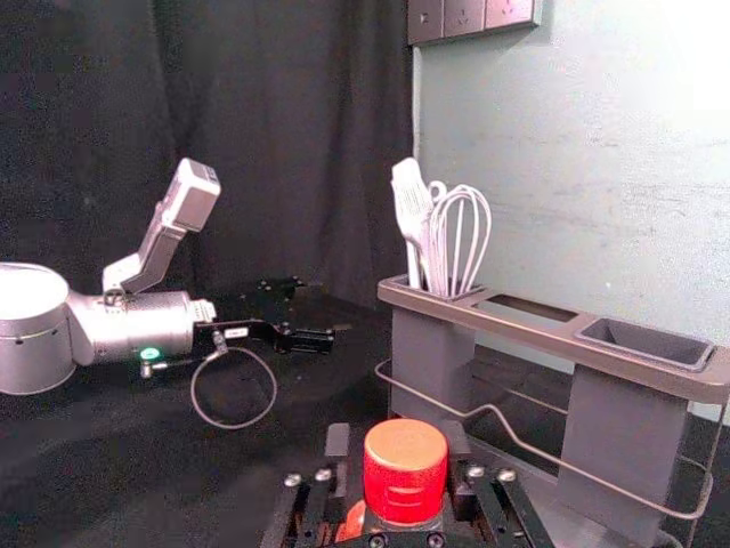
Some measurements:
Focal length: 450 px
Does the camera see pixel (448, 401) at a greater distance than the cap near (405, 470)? Yes.
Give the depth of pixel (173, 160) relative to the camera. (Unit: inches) Estimated at 30.1 inches.
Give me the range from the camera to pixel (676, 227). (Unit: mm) Somewhere near 697 millimeters.
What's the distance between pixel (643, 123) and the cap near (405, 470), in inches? roughly 30.3 inches
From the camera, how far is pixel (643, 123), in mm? Roughly 698 millimeters.
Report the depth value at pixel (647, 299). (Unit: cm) Estimated at 74.5 centimeters.
